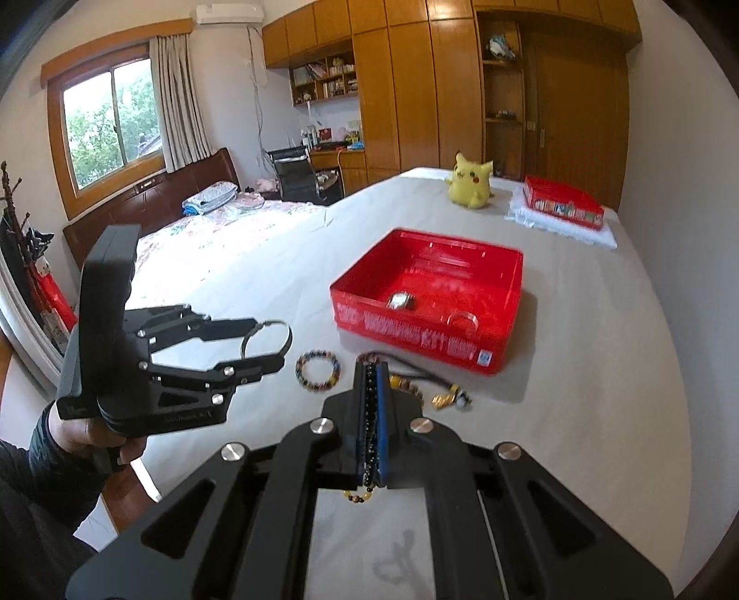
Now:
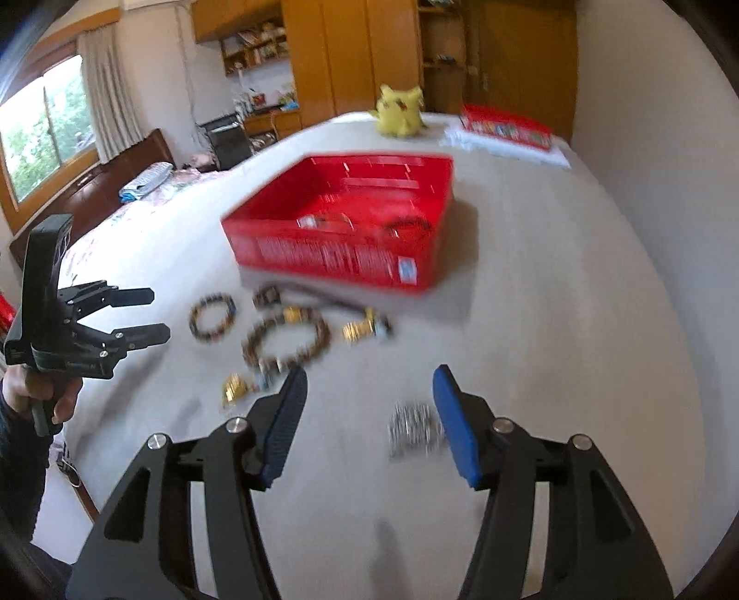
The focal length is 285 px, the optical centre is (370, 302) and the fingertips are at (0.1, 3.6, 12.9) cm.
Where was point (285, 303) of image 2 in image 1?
[389, 372]
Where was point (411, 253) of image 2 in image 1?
[491, 347]
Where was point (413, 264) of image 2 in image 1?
[490, 355]
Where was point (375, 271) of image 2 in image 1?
[459, 355]
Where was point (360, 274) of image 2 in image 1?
[446, 353]
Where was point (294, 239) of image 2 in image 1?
[398, 321]
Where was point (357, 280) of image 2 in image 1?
[442, 356]
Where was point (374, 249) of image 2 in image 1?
[463, 341]
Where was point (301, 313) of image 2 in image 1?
[401, 382]
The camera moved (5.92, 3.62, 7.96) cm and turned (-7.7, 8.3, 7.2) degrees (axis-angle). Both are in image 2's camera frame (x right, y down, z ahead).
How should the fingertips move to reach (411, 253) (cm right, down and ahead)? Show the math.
In image 1: (491, 347)
Lens distortion: too large to triangulate
Estimated depth ≈ 23.7 cm
Right of the camera ≈ 3.5 cm
Down from the camera ≈ -4.2 cm
From the fingertips = (right, down, depth) - fingertips = (3.5, -4.2, 23.7) - (0.1, 3.6, 12.9) = (3.4, -7.8, 10.8) cm
Would closing now pinch that exact spot? no
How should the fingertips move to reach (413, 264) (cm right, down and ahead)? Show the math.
In image 1: (490, 355)
Lens distortion: too large to triangulate
Estimated depth ≈ 24.5 cm
Right of the camera = (x - centre x) × depth / focal length = (413 - 370) × 24.5 / 285 = 3.7 cm
Down from the camera = (y - centre y) × depth / focal length = (264 - 302) × 24.5 / 285 = -3.3 cm
From the fingertips = (right, down, depth) - fingertips = (3.7, -3.3, 24.5) - (0.1, 3.6, 12.9) = (3.6, -6.9, 11.6) cm
Would closing now pinch that exact spot? no
